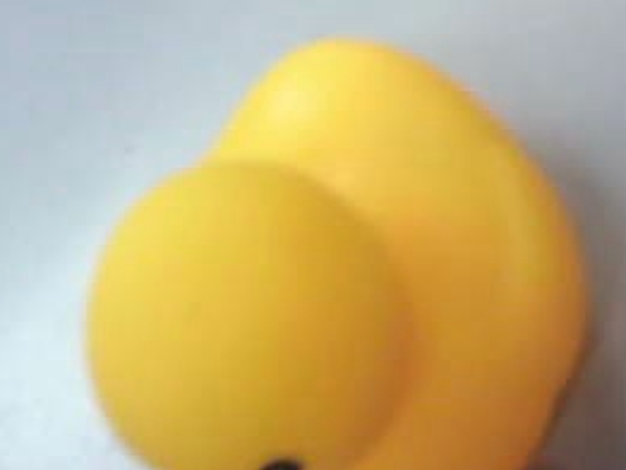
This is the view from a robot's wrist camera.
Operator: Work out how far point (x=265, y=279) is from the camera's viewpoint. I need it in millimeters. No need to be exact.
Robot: 90 mm
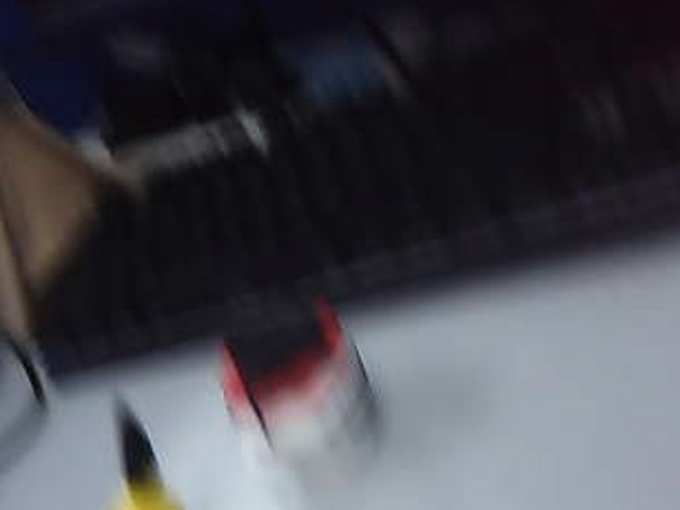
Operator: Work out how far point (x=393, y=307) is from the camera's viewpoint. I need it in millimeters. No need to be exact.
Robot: 452 mm
